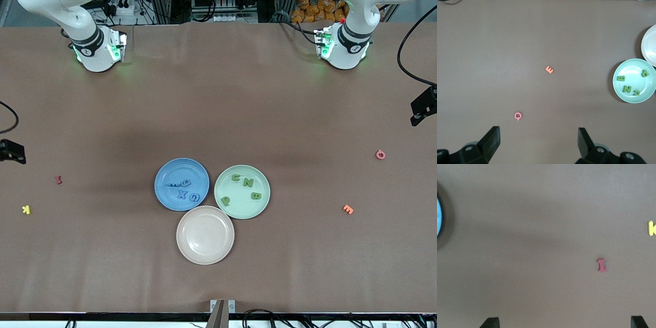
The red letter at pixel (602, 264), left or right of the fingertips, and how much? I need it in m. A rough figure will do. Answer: About 0.07 meters right, I think.
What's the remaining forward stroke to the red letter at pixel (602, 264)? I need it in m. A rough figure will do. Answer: 0.37 meters.
